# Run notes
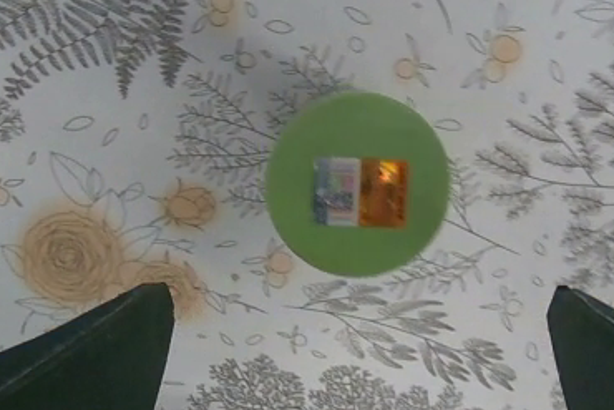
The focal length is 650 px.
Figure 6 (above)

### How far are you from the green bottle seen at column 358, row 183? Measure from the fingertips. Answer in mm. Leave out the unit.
35

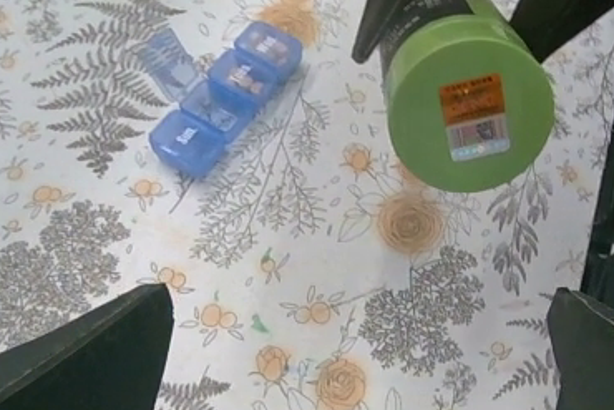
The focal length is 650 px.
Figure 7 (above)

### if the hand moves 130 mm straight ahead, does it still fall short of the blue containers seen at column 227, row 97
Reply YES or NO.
YES.

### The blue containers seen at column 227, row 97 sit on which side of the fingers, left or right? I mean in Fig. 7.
left

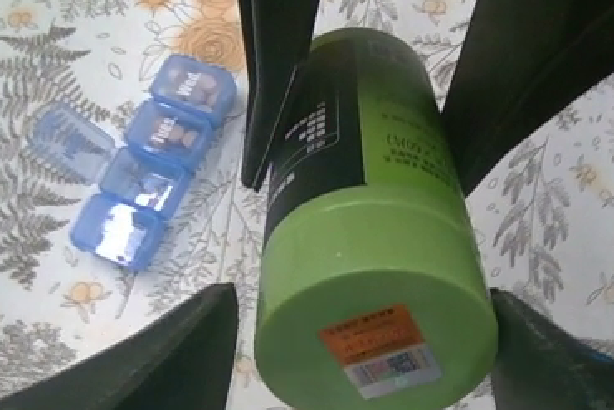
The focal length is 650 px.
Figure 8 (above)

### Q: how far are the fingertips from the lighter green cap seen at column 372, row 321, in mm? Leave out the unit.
26

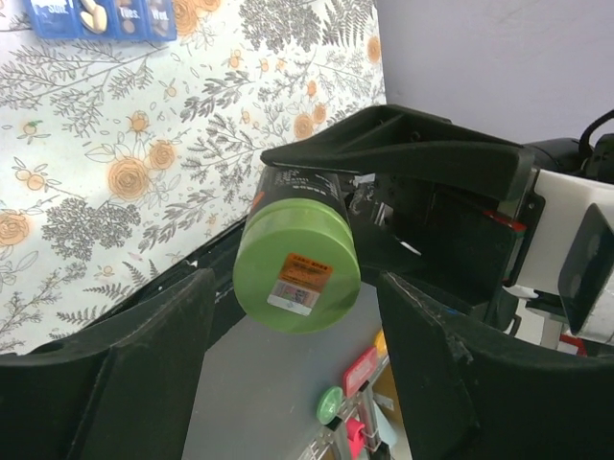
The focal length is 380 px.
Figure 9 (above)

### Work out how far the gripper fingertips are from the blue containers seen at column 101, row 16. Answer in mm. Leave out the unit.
291

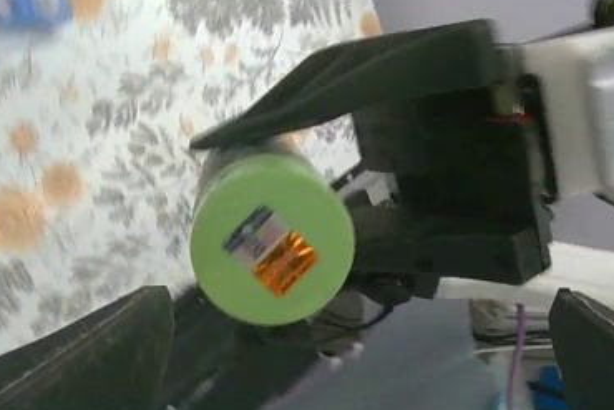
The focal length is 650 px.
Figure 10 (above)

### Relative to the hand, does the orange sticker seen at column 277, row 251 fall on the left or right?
left

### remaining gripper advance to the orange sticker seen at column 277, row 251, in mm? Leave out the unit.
38

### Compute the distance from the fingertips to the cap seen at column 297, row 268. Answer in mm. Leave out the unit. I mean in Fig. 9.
7

